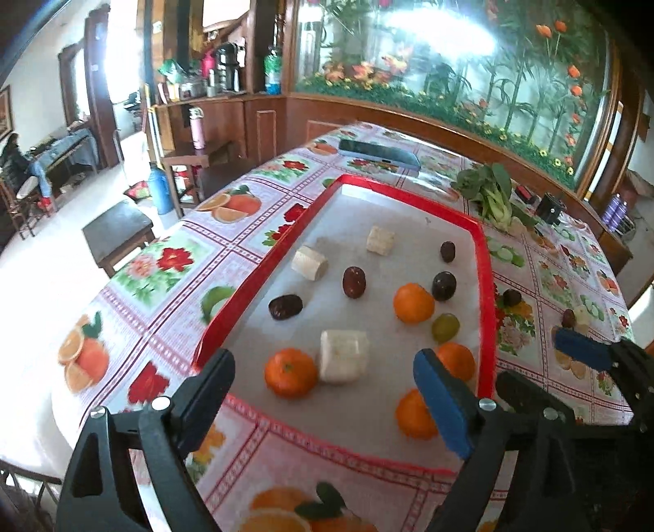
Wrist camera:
Input: In terms of depth, which comes first from the camera: the spot at column 459, row 336 or the phone seen at column 378, row 154?
Output: spot at column 459, row 336
Input: Who's farther from the camera here, the red-rimmed tray seen at column 262, row 282 or the green leafy vegetable seen at column 493, row 192?
Output: green leafy vegetable
Input: quick check: the green grape seen at column 444, row 327 or the dark fruit seen at column 512, row 298 closer to cam?
Output: green grape
Input: which one is more distant the stool seen at column 119, row 233 or the dark grape seen at column 444, row 285
Output: stool
Input: Tell me the distance from the camera to the spot at column 440, row 89. Report lengths in metres.
Output: 0.885
